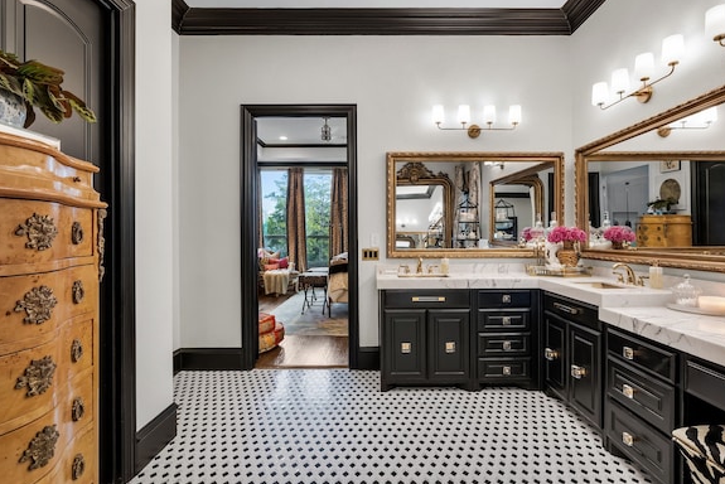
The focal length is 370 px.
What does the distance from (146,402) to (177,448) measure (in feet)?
1.17

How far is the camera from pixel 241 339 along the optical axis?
3.42 meters

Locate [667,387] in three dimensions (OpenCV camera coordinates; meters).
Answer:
(1.40, 0.67, 1.64)

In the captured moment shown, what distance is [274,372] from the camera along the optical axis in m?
3.36

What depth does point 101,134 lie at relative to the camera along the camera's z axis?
1.88 m

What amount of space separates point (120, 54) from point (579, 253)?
343cm

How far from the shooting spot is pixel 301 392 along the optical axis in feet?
9.63

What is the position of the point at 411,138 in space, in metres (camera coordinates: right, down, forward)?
(0.46, -0.96, 3.32)

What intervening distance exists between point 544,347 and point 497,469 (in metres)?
1.18

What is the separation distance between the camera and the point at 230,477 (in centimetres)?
195

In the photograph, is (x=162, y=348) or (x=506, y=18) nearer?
(x=162, y=348)

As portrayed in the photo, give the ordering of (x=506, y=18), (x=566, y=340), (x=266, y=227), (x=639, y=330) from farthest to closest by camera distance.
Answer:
(x=266, y=227) → (x=506, y=18) → (x=566, y=340) → (x=639, y=330)

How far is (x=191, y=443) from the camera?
2.26 metres

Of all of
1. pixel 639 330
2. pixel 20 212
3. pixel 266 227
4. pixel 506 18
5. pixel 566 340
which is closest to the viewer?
pixel 20 212

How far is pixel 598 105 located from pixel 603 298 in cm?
170

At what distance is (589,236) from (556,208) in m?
0.38

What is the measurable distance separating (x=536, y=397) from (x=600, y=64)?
2707 mm

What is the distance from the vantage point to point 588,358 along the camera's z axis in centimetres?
225

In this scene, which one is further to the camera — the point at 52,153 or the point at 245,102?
the point at 245,102

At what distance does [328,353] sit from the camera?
151 inches

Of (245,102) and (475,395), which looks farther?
(245,102)

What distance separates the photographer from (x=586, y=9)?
9.74ft

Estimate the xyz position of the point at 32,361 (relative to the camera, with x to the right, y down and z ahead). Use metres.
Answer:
(-0.85, 0.31, 0.99)
